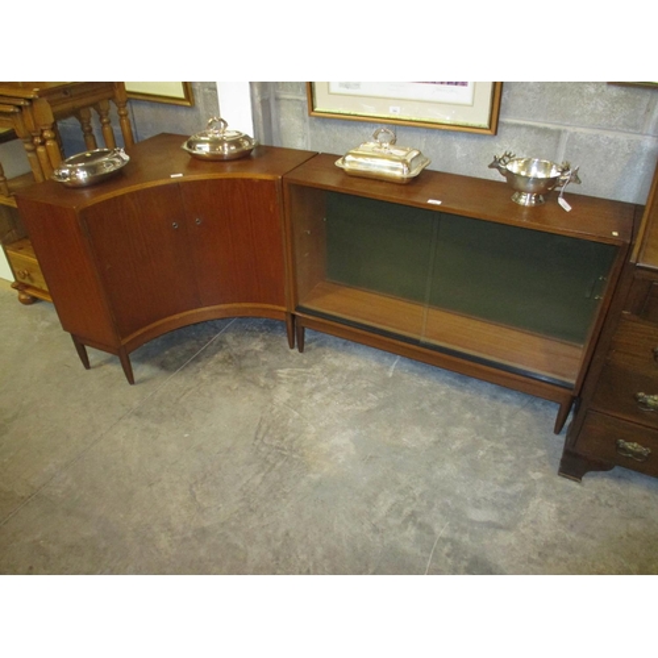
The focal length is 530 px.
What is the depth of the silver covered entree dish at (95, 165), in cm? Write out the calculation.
Opposite edges: (53, 179), (129, 155)
Actual span: about 29.4 cm
Span in pixels = sqrt((129 - 53)^2 + (179 - 155)^2) = 80 px
Depth = focal length * actual span / span in pixels = 530 * 29.4 / 80 = 194.8 cm
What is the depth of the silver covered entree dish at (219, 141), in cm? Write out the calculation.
Opposite edges: (182, 144), (256, 144)
Actual span: about 30.4 cm
Span in pixels = 256 - 182 = 74 px
Depth = focal length * actual span / span in pixels = 530 * 30.4 / 74 = 217.7 cm
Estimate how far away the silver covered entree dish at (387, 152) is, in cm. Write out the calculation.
Opposite edges: (335, 160), (430, 160)
Actual span: about 34.2 cm
Span in pixels = 430 - 335 = 95 px
Depth = focal length * actual span / span in pixels = 530 * 34.2 / 95 = 190.8 cm
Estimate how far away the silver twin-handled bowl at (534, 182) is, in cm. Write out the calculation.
Opposite edges: (487, 165), (580, 181)
Actual span: about 30.8 cm
Span in pixels = sqrt((580 - 487)^2 + (181 - 165)^2) = 94 px
Depth = focal length * actual span / span in pixels = 530 * 30.8 / 94 = 173.7 cm
